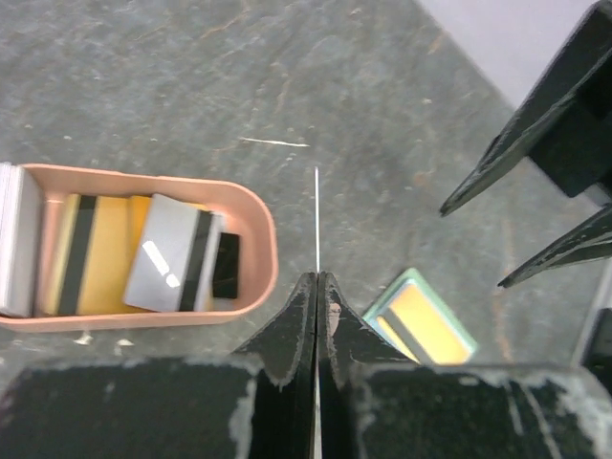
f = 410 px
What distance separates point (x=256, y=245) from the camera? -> 0.331 m
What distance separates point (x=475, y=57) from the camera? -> 0.607 m
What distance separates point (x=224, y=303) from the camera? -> 0.315 m
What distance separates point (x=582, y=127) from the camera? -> 0.221 m
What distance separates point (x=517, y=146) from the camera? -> 0.214 m
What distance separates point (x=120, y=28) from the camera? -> 0.382 m
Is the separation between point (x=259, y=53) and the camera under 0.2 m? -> no
